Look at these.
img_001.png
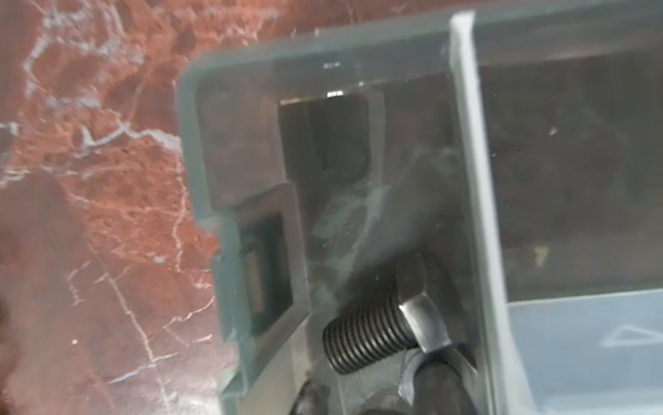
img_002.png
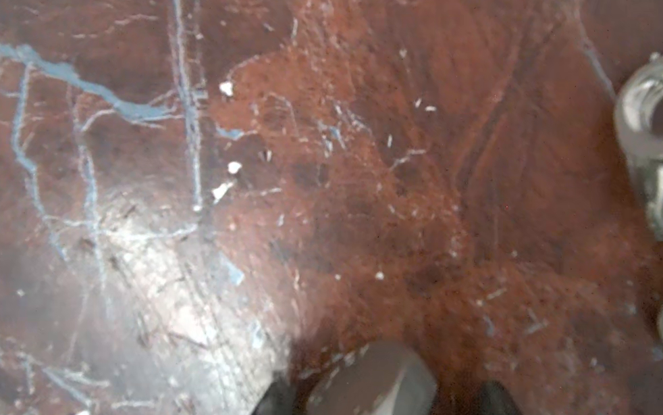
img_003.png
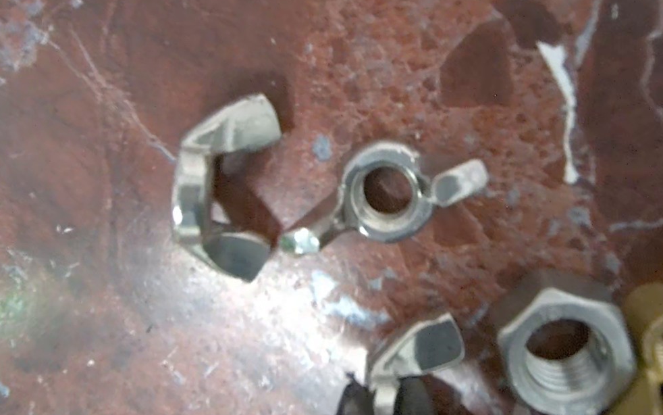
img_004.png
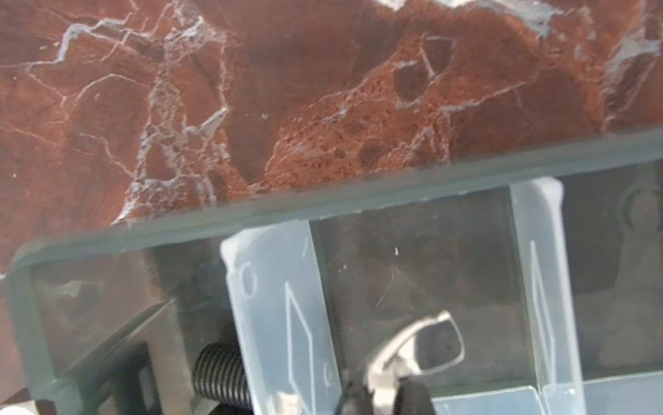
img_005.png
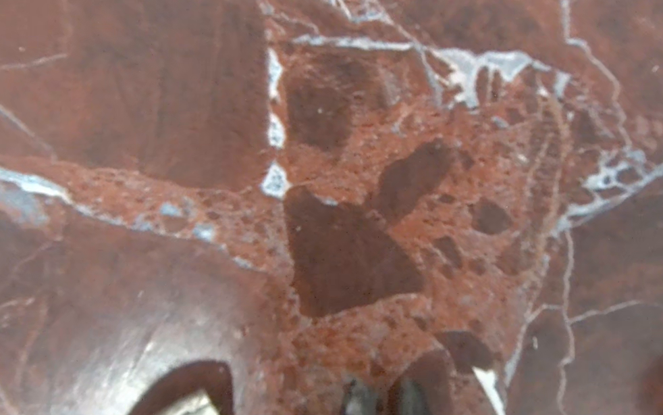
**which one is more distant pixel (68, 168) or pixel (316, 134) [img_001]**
Farther: pixel (68, 168)

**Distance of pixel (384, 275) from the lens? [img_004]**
15.5 cm.

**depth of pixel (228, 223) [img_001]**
11.2 cm, roughly.

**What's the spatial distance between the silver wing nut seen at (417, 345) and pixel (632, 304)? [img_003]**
About 4.5 cm, straight-line.

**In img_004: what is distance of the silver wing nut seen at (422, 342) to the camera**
15.7 cm, roughly.

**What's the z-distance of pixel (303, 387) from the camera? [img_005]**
Looks like 10.5 cm.

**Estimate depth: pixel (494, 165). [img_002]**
9.1 cm, roughly.

